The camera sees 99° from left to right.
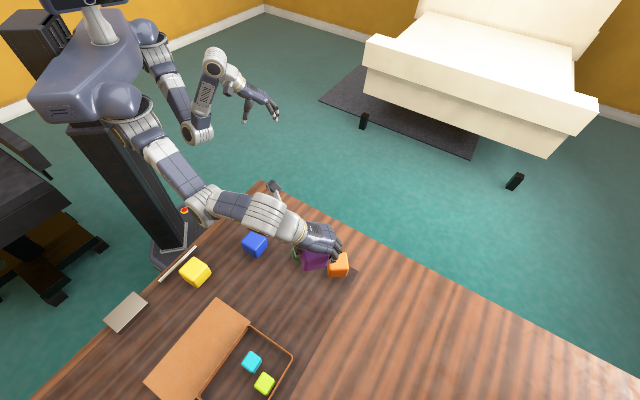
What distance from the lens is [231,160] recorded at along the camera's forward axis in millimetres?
2283

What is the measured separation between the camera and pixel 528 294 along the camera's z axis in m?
1.715

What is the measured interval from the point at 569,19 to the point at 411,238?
231.9cm

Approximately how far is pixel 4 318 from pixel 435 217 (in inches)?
103.85

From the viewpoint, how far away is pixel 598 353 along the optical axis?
5.007 ft

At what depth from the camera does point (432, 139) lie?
102.26 inches

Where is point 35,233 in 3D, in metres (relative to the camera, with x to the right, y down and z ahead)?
(-1.678, 0.198, 1.622)

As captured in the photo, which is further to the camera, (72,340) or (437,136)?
(437,136)

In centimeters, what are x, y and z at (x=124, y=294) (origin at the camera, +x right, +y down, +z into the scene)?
(-111.1, 53.7, 156.4)

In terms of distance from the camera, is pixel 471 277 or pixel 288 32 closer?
pixel 471 277

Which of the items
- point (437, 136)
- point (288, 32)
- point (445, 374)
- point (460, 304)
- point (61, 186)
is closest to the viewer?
point (445, 374)

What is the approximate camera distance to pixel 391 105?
291.6cm

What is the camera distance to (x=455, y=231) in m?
1.978

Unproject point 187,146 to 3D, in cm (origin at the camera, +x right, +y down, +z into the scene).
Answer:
(-113.4, -45.8, 235.4)

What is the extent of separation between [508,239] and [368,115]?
4.951ft

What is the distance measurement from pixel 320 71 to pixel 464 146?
1860 millimetres

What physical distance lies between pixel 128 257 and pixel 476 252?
7.420 feet

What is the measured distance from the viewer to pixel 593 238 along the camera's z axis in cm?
201.6

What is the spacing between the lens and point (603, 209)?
2202 millimetres

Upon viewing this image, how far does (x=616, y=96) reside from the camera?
2.932 meters

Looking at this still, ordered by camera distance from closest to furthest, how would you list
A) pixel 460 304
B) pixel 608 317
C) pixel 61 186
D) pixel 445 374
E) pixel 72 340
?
pixel 445 374
pixel 460 304
pixel 72 340
pixel 608 317
pixel 61 186

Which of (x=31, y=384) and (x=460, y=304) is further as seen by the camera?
(x=31, y=384)

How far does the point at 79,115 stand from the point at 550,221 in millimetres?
2753
